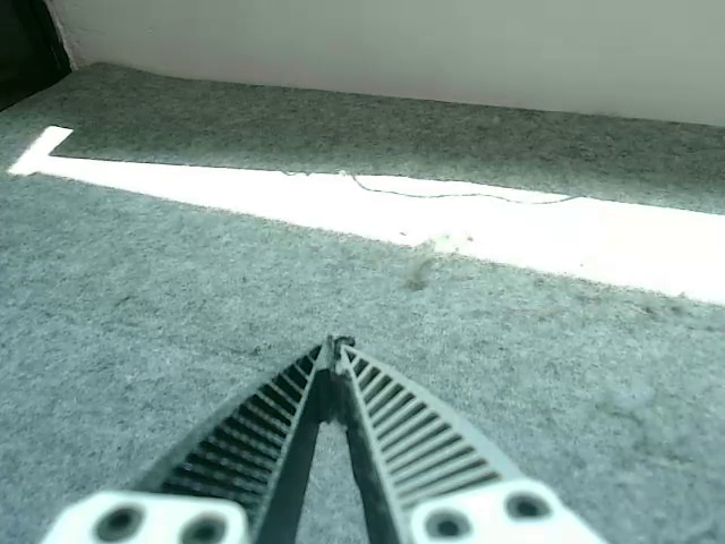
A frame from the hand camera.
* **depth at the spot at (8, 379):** 25.2 cm.
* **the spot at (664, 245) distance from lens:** 30.0 cm.
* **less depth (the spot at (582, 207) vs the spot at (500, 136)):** The spot at (582, 207).
